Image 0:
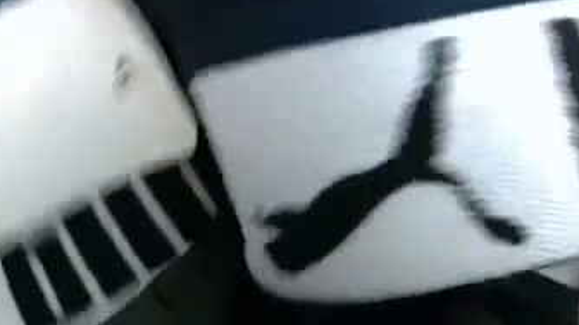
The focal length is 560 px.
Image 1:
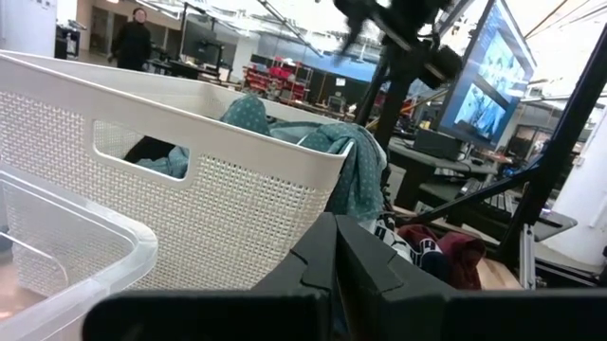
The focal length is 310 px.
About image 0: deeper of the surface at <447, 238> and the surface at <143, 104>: The surface at <143, 104>
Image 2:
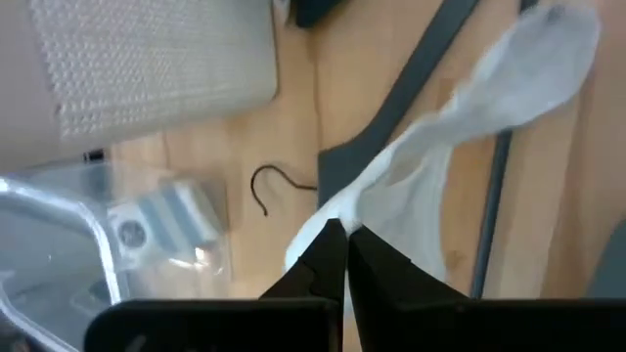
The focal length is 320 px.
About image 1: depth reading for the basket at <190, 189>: 23 centimeters
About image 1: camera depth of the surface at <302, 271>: 7 centimeters
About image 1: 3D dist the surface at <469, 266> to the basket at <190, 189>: 46 centimeters
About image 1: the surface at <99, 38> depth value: 430 centimeters
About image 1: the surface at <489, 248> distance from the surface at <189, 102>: 70 centimeters
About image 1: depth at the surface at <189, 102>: 49 centimeters
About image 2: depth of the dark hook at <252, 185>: 34 centimeters
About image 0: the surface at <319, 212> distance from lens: 7 centimeters
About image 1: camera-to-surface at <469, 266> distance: 49 centimeters
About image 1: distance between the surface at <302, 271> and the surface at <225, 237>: 18 centimeters
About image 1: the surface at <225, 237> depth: 23 centimeters
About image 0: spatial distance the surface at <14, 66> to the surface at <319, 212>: 5 centimeters
